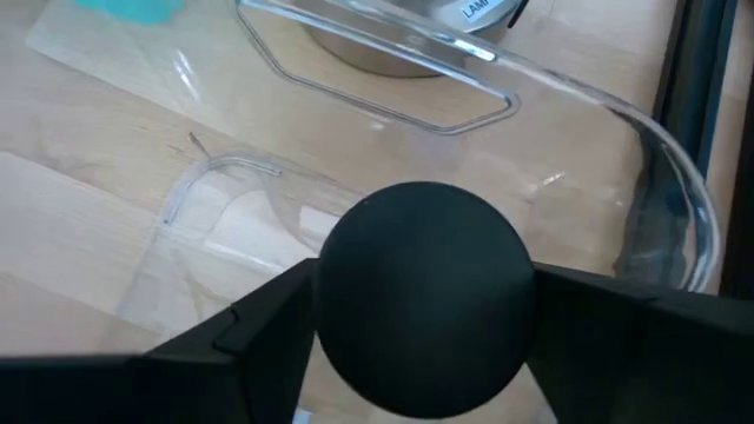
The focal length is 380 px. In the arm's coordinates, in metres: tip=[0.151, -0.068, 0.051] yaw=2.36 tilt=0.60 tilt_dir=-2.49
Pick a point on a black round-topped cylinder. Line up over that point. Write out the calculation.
Black round-topped cylinder: at (424, 277)
Going straight down, the gripper lands at: (412, 275)
Offset right in the image ≈ -0.004 m
Offset up in the image ≈ -0.003 m
Image right, in the arm's axes = (cos(yaw), sin(yaw)) = (cos(2.36), sin(2.36)) = (-0.710, 0.704)
Image up, in the arm's axes = (-sin(yaw), cos(yaw)) = (-0.704, -0.710)
Move = offset right × image right + offset up × image up = -0.004 × (-0.710, 0.704) + (-0.003) × (-0.704, -0.710) = (0.005, -0.001) m
Target = tip + move = (0.151, -0.068) + (0.005, -0.001) = (0.156, -0.069) m
Distance to move = √(0.005² + (-0.001)²) = 0.005 m
Already lined up (within 0.02 m)? 0.005 < 0.02, so yes
